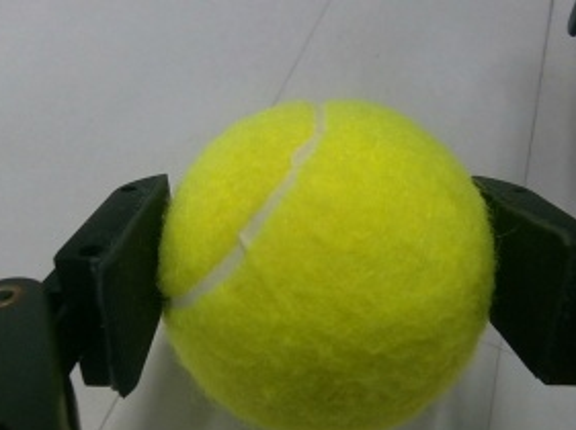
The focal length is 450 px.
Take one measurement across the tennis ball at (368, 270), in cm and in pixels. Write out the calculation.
Real span ~ 5.3 cm
Opposite edges: (160, 270), (492, 270)
Apparent span = 492 - 160 = 332 px
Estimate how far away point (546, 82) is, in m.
0.18
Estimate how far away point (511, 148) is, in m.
0.17
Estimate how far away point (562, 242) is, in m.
0.07
